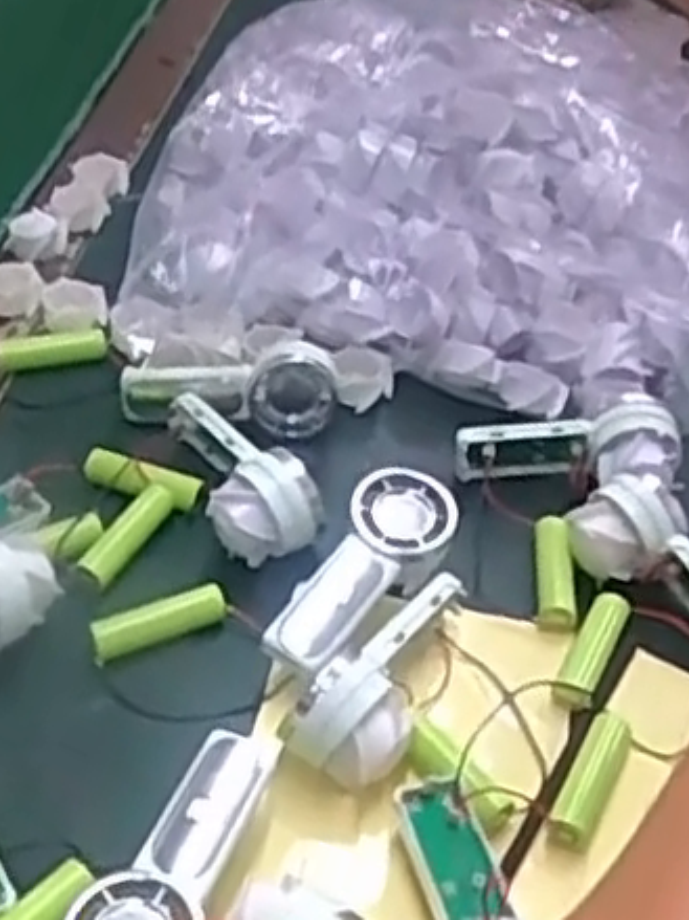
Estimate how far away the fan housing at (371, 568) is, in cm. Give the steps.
Edge pixels: (428, 474), (301, 675)
Physical size ~ 8.9 cm
Size in the image = sqrt((428 - 301)**2 + (675 - 474)**2) = 238 px
Focal length ~ 1310 px
Depth = focal length * physical size / size in the image = 1310 * 8.9 / 238 = 49.0 cm
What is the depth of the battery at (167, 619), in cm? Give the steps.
Edge pixels: (93, 645), (225, 599)
Physical size ~ 5.2 cm
Size in the image = sqrt((225 - 93)**2 + (645 - 599)**2) = 140 px
Depth = focal length * physical size / size in the image = 1310 * 5.2 / 140 = 48.7 cm
